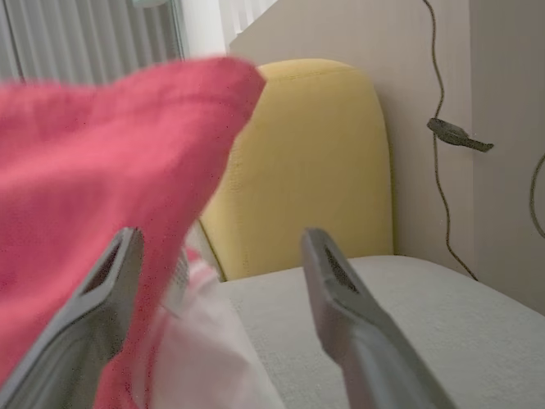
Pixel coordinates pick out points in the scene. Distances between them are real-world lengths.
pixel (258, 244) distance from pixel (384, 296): 27 cm
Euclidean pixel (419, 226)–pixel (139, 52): 348 cm
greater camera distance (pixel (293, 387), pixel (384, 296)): pixel (384, 296)
